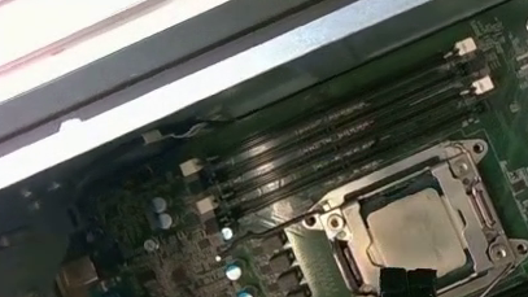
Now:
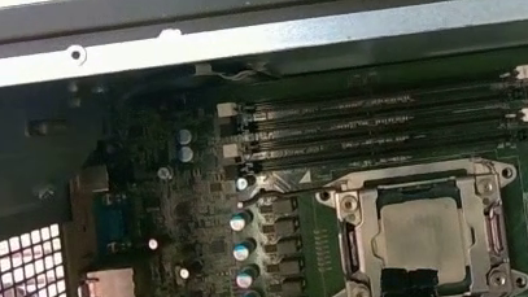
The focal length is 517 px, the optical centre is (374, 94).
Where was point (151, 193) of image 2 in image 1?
[143, 268]
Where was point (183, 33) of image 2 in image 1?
[84, 119]
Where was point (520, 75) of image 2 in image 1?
[462, 51]
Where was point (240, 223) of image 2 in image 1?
[237, 272]
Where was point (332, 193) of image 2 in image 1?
[317, 217]
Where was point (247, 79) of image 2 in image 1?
[202, 132]
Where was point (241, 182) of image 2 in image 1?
[226, 231]
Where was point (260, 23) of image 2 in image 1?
[152, 90]
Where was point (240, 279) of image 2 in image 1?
out of view
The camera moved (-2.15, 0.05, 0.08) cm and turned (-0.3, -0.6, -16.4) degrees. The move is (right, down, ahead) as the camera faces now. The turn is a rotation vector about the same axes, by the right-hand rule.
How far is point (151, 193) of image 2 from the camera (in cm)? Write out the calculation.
Match in image 1: (143, 268)
Lens distortion: small
With the camera's turn undone = (143, 268) rotated by (0.3, 0.6, 16.4) degrees = (111, 193)
Shift in x = 111 - 151 = -40 px
Pixels from centre = 111 - 374 = -263 px
Depth = (focal length × move right - pixels from centre × move ahead) / shift = (517 × (-2.15) - (-263) × 0.08) / (-40) = (-1111.55 - (-21.04)) / (-40) = -1090.51 / (-40) = 27.3 cm
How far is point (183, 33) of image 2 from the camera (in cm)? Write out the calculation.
Match in image 1: (84, 119)
Lens distortion: small
With the camera's turn undone = (84, 119) rotated by (0.3, 0.6, 16.4) degrees = (96, 35)
Shift in x = 96 - 183 = -87 px
Pixels from centre = 96 - 374 = -278 px
Depth = (focal length × move right - pixels from centre × move ahead) / shift = (517 × (-2.15) - (-278) × 0.08) / (-87) = (-1111.55 - (-22.24)) / (-87) = -1089.31 / (-87) = 12.5 cm
